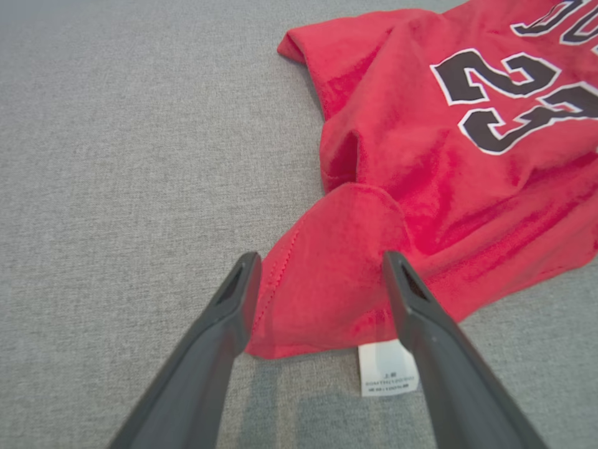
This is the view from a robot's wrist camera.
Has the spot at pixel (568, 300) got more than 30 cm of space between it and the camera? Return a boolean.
false
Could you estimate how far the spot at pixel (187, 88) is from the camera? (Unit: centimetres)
It's about 21.9 cm away.
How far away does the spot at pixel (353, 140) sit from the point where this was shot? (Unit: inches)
Maybe 5.5 in.
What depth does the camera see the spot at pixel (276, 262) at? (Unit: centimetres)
Somewhere near 12.9 cm.
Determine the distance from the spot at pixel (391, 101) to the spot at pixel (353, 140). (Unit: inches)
It comes to 1.4 in.
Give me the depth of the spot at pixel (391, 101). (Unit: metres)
That's 0.153 m.
